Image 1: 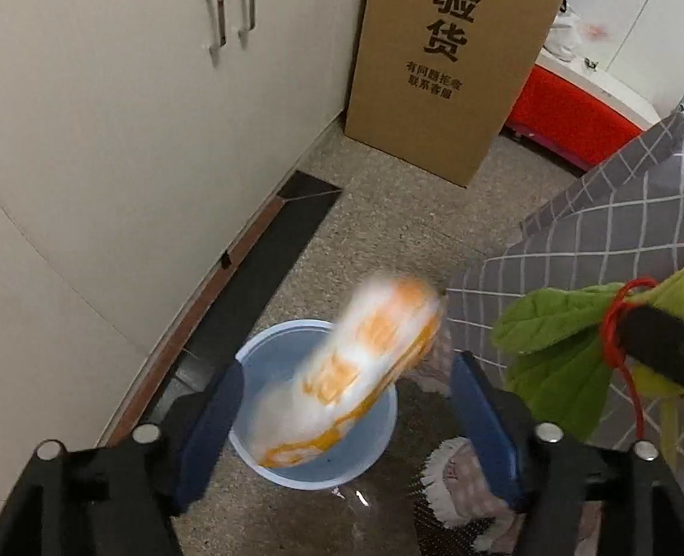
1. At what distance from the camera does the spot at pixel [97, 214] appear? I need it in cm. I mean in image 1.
37.5 cm
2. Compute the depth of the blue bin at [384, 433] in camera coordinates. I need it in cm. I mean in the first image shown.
47.3 cm
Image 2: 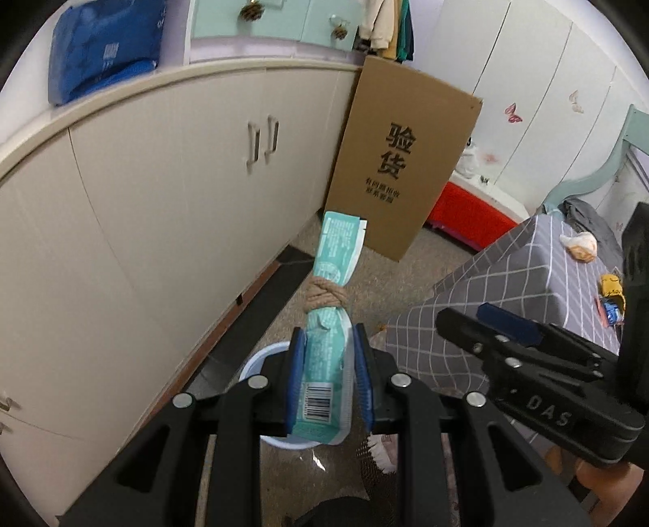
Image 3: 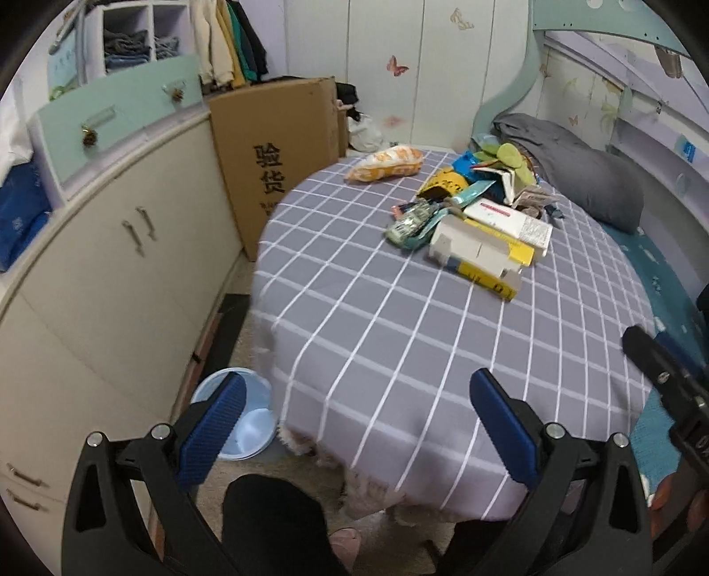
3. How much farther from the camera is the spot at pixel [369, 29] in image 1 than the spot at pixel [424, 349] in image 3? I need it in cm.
58.2 cm
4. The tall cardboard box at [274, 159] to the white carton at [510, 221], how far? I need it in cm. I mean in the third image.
91.4 cm
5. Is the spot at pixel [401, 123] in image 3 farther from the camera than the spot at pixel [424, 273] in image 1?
Yes
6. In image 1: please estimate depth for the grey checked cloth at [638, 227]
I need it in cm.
19.0 cm
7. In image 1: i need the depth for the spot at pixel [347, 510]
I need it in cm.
62.6 cm
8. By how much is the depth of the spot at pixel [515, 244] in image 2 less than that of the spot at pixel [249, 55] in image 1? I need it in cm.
17.6 cm
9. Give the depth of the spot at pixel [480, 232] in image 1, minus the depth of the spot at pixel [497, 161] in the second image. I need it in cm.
-19.1 cm
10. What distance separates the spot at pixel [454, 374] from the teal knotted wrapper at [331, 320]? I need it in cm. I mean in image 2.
30.5 cm
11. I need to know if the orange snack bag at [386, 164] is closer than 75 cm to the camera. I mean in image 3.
Yes
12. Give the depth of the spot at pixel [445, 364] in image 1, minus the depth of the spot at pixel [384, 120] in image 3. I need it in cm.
-87.9 cm
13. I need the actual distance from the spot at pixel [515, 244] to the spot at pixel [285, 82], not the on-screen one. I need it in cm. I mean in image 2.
56.5 cm
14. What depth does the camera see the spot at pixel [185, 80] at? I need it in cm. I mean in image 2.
23.6 cm
